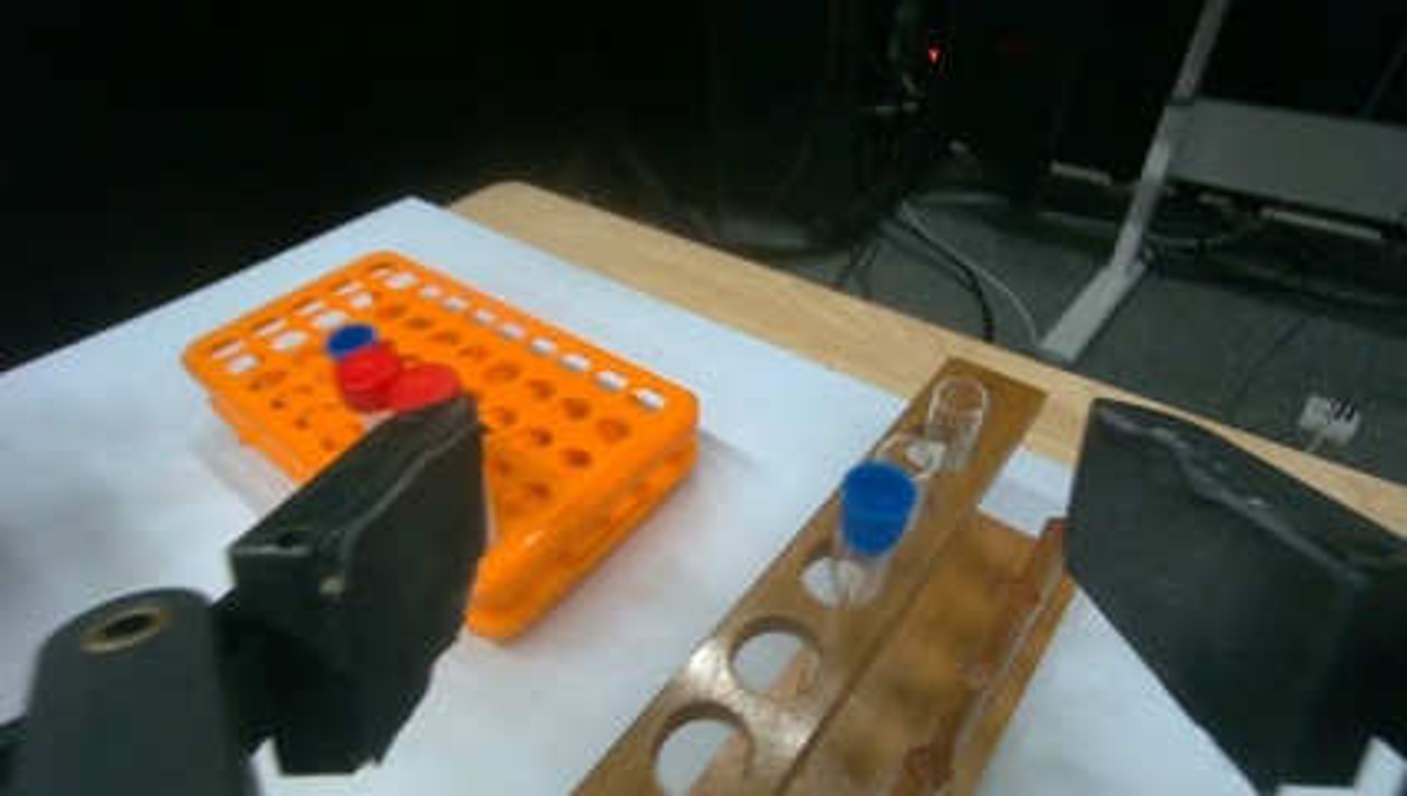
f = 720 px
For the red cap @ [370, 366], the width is 2 centimetres.
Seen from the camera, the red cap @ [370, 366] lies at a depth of 22 centimetres.
